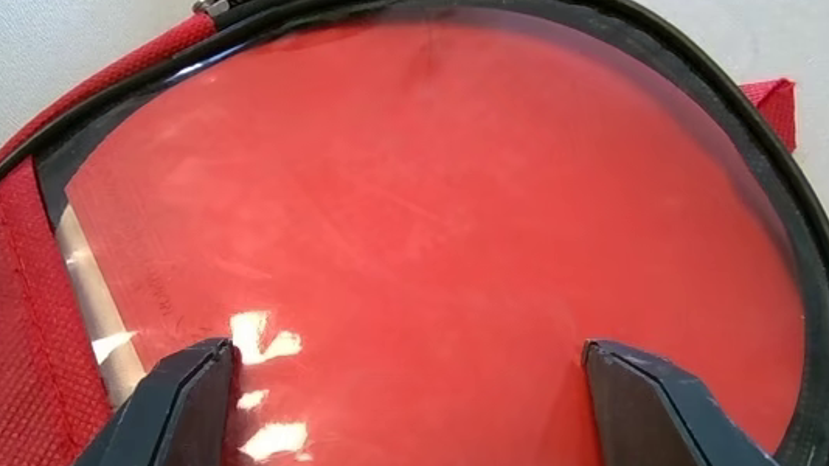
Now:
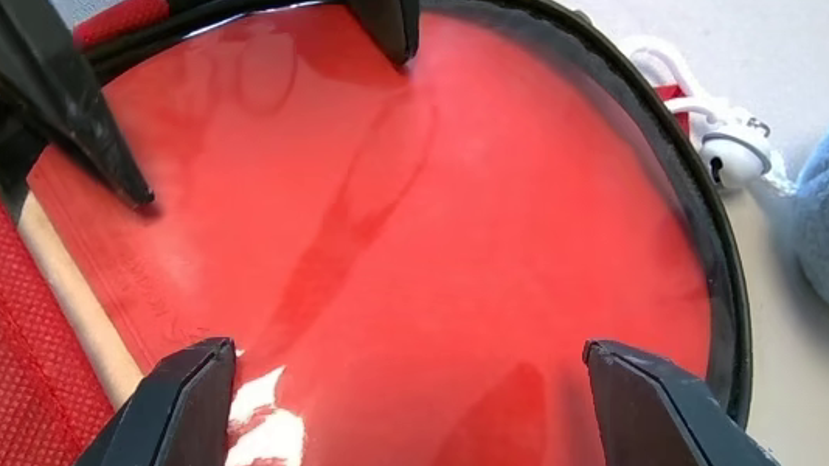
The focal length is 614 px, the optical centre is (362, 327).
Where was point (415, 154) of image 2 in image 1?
[465, 167]
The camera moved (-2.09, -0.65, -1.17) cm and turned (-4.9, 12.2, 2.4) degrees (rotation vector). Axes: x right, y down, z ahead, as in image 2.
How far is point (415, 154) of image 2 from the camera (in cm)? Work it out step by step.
Match in image 1: (465, 167)
Lens distortion: small
Without the rotation = (465, 167) rotated by (4.9, -12.2, -2.4) degrees = (326, 110)
Shift in x = 326 - 415 = -89 px
Pixels from centre = 326 - 362 = -36 px
Depth = (focal length * move right - pixels from centre * move ahead) / shift = (614 * (-2.09) - (-36) * (-1.17)) / (-89) = (-1283.26 - 42.12) / (-89) = -1325.38 / (-89) = 14.9 cm
